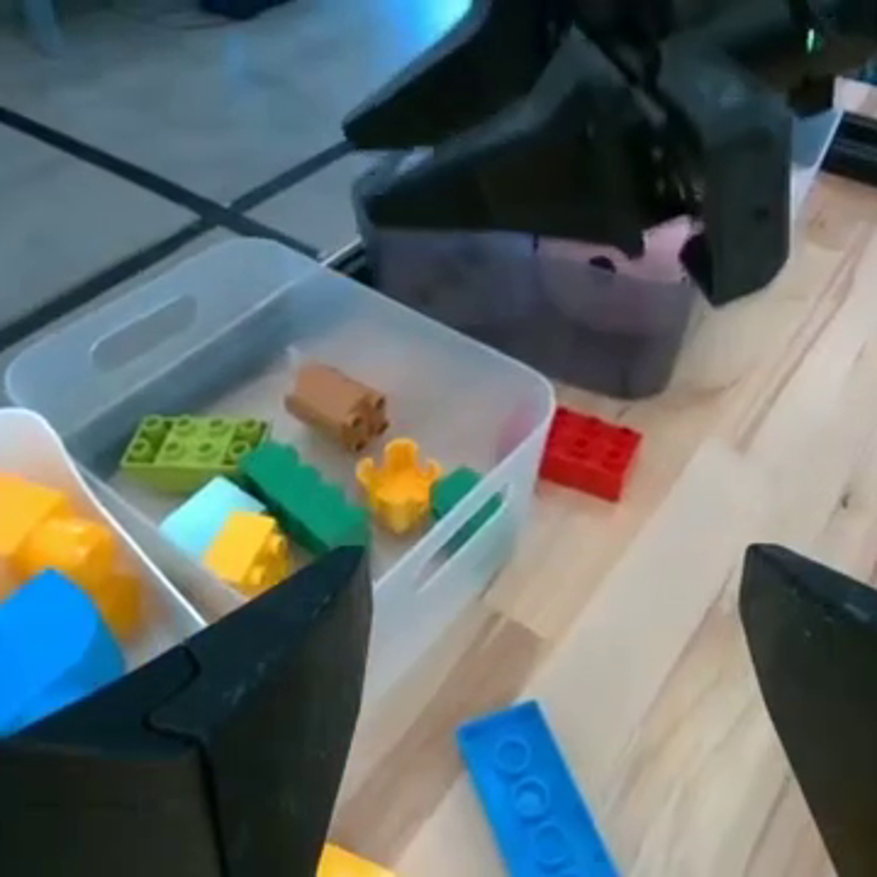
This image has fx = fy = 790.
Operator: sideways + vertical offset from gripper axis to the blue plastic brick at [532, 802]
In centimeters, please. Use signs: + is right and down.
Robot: [0.2, 15.5]
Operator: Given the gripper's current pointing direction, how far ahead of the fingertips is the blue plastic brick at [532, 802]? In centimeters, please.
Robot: 11.9
